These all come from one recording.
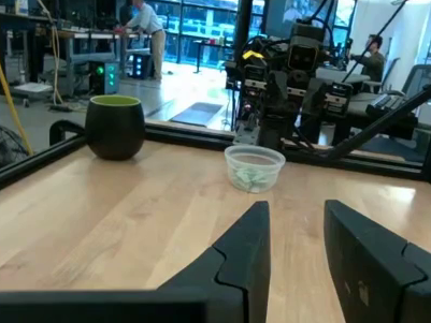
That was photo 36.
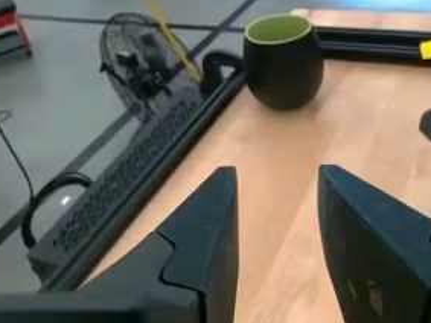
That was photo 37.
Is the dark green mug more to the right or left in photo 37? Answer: right
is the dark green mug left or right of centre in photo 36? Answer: left
